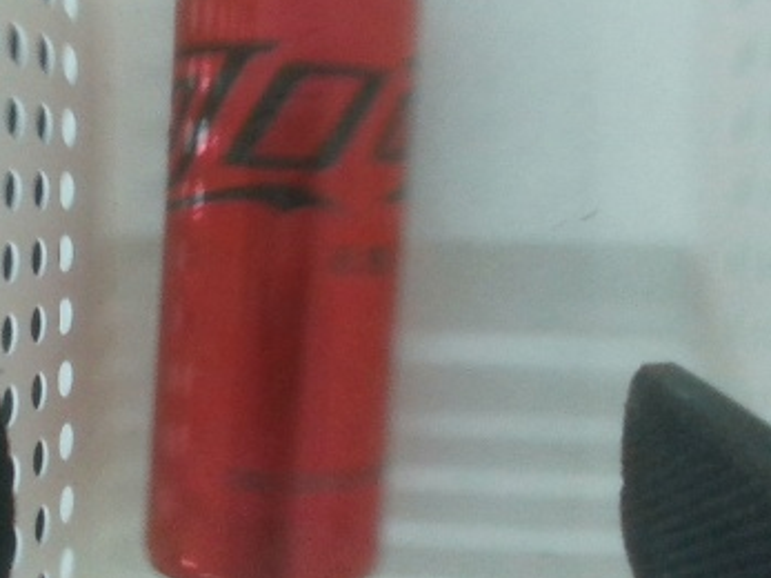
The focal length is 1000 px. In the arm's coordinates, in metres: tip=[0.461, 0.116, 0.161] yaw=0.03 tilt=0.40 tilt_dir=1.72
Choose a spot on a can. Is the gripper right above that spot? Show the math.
Can: pixel (287, 238)
Spot straight below the gripper: (333, 333)
Gap right in the image ≈ -0.009 m
Gap up in the image ≈ 0.021 m
Image right, in the arm's axes = (cos(yaw), sin(yaw)) = (cos(0.03), sin(0.03)) = (1.000, 0.030)
Image up, in the arm's axes = (-sin(yaw), cos(yaw)) = (-0.030, 1.000)
Move = gap right * image right + gap up * image up = -0.009 * (1.000, 0.030) + 0.021 * (-0.030, 1.000) = (-0.010, 0.021) m
Target = tip + move = (0.461, 0.116) + (-0.010, 0.021) = (0.451, 0.137) m
Length of the move = sqrt((-0.010)^2 + 0.021^2) = 0.023 m
Lined up (within 0.02 m)? 0.023 >= 0.02, so no
